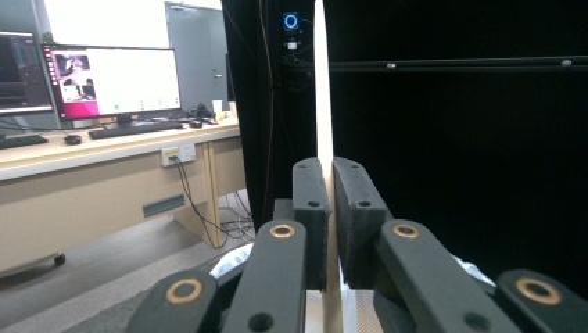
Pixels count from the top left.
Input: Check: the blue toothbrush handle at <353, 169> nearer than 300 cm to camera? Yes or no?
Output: I can't find the blue toothbrush handle in this picture.
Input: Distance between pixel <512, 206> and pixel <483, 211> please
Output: About 9 cm
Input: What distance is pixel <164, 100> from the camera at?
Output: About 177 cm
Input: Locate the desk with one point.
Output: <104, 160>
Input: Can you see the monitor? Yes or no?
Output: Yes
